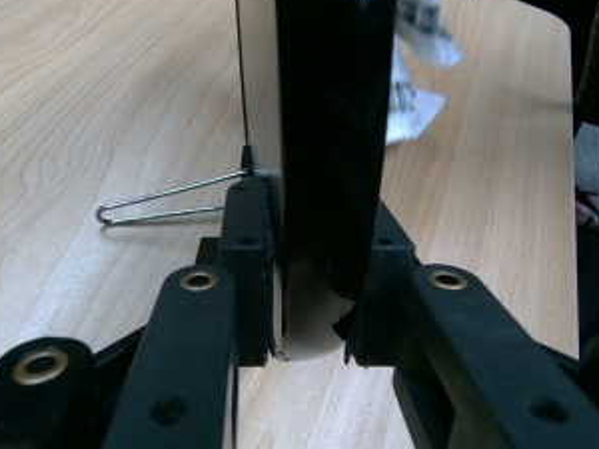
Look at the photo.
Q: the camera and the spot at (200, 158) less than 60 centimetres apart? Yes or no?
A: yes
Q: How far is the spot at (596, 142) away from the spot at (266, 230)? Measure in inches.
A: approximately 68.0 inches
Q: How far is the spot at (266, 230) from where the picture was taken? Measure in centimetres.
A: approximately 9.0 centimetres
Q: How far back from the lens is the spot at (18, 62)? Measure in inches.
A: approximately 9.6 inches
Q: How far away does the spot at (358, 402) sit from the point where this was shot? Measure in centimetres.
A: approximately 18.1 centimetres
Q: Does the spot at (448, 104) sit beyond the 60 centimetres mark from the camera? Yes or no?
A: no
